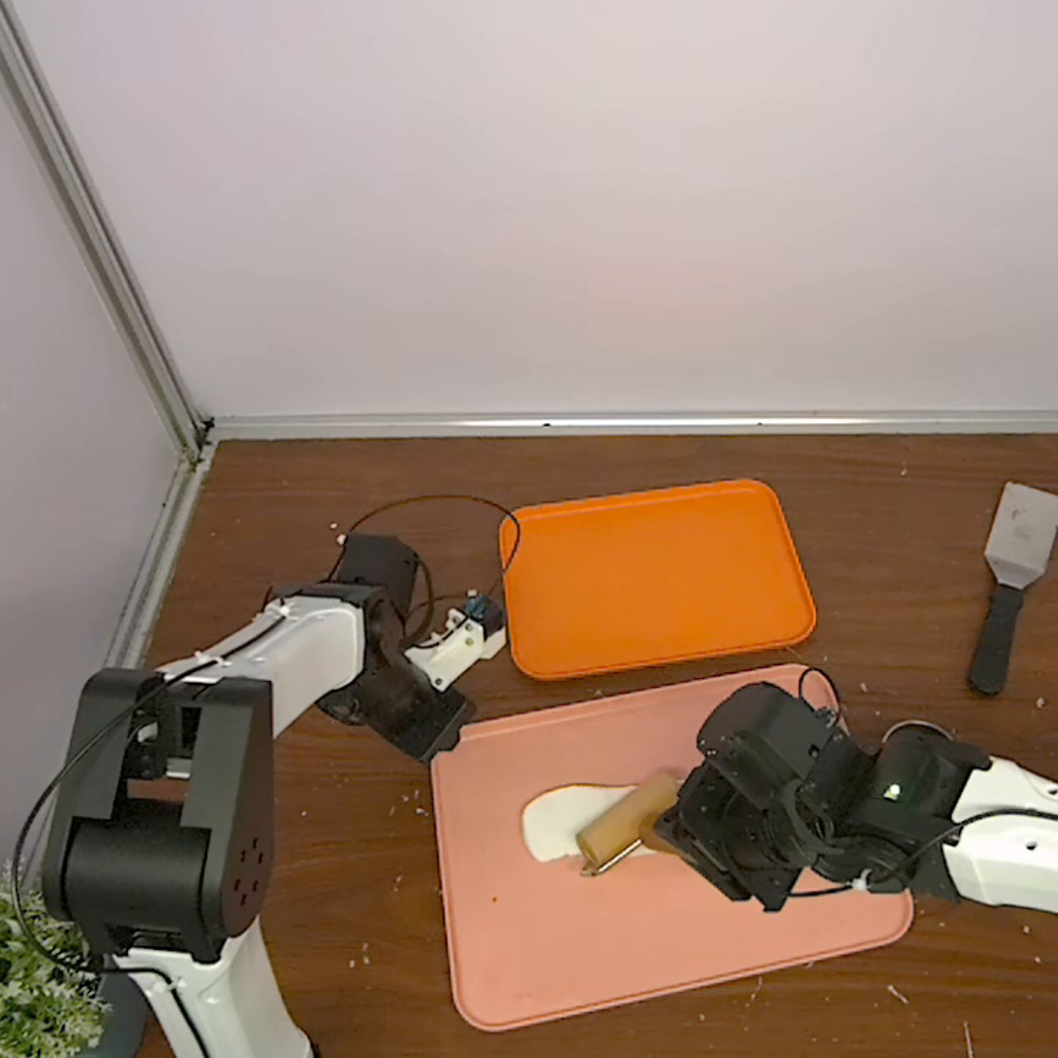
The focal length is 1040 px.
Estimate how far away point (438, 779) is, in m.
0.94
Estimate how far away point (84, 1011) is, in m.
0.70
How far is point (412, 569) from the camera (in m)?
0.86
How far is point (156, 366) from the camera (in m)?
1.17
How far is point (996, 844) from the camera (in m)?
0.53
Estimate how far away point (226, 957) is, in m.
0.53
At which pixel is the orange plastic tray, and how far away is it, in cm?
(664, 579), 112.9 cm
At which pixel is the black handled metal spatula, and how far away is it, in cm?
(1019, 540), 112.4 cm
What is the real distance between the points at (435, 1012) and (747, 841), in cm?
33.1
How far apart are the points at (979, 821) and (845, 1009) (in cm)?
37.8
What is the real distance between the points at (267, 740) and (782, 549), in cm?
68.5
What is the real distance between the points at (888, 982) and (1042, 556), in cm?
49.7
